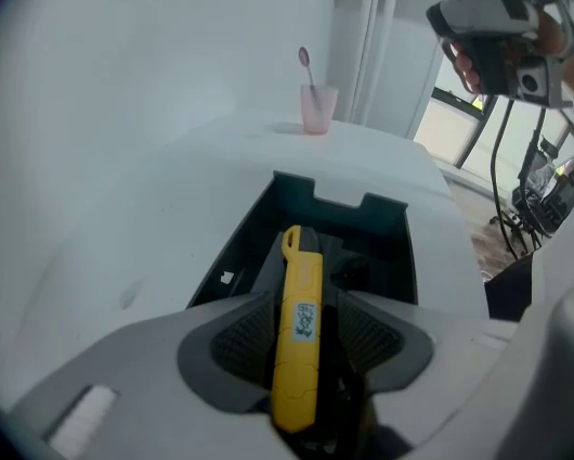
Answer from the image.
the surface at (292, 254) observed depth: 10.3 cm
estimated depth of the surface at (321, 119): 32.1 cm
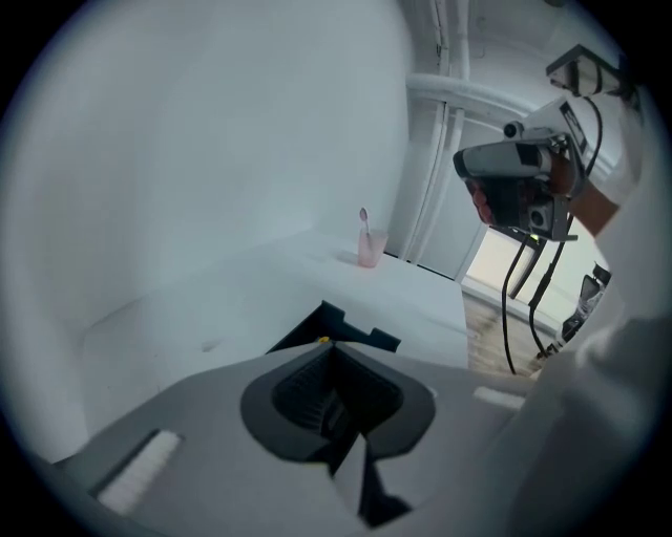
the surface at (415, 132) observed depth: 106.2 cm
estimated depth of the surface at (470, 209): 115.6 cm
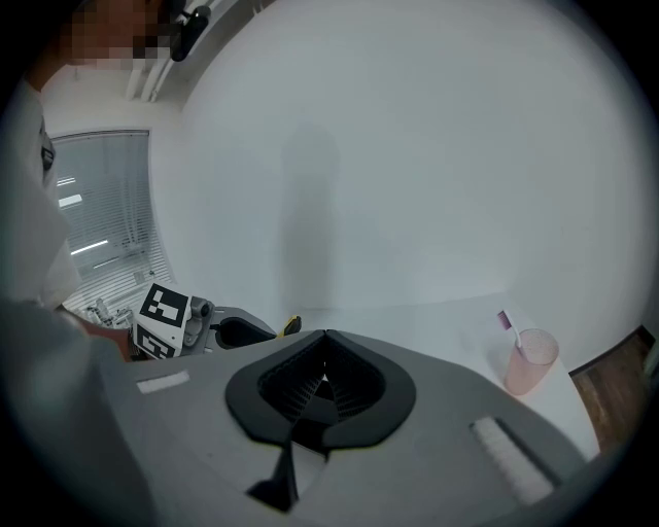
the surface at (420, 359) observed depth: 6.6 cm
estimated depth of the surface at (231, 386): 5.3 cm
